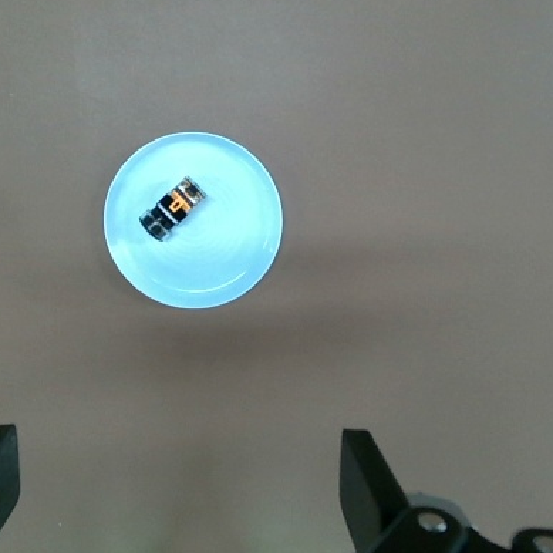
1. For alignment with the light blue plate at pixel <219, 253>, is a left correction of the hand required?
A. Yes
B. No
B
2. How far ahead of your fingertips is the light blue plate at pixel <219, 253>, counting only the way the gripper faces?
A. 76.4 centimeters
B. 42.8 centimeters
B
